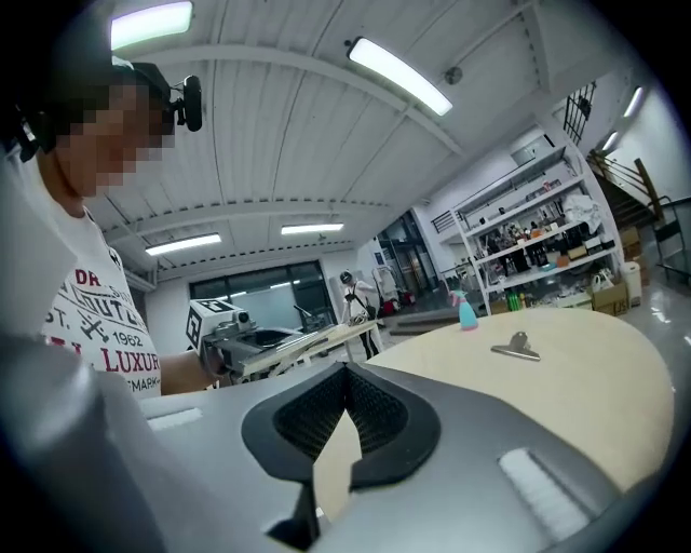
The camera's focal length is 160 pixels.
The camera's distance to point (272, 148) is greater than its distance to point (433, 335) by 0.7 m.
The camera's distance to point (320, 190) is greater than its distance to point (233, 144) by 1.3 m.
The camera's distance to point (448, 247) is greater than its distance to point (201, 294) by 1.5 m.
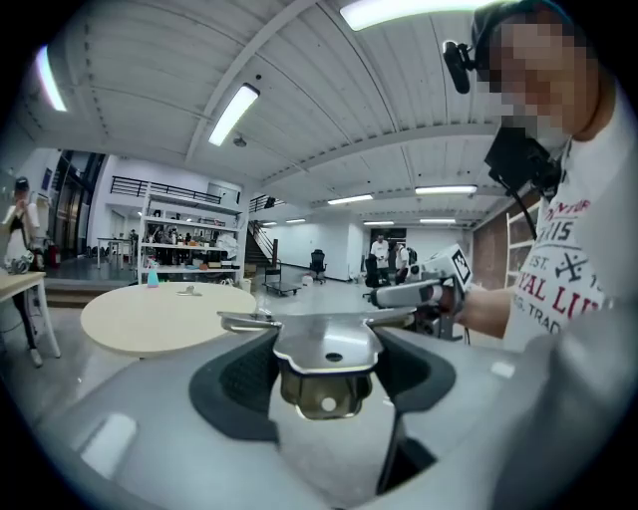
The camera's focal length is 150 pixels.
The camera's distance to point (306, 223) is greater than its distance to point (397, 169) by 2.9 m.
